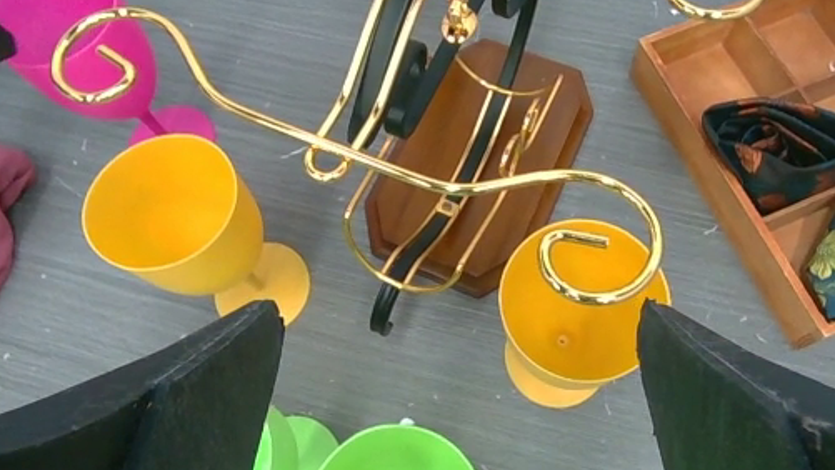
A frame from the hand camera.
Q: If you index the photo as a matrix with rows counted from the top, does the gold curl at (559, 235) sit in a later row than the pink goblet at (44, 2)?
(a) yes
(b) no
A: a
Q: To correct an aim that landed on the gold curl at (559, 235) when the pink goblet at (44, 2) was the target, which way in the image should it move, right or left?
(a) right
(b) left
A: b
Q: Which of the image's two halves, right or left, should you print if you want the pink goblet at (44, 2) in the print?
(a) right
(b) left
A: b
Q: Which side of the photo, bottom or top, should a crop start from so that the pink goblet at (44, 2) disappears before the gold curl at (559, 235)?
(a) top
(b) bottom
A: a
Q: Coming at the gold curl at (559, 235) from the side opposite the gripper: is that from the right or left in the image?
(a) right
(b) left
A: a
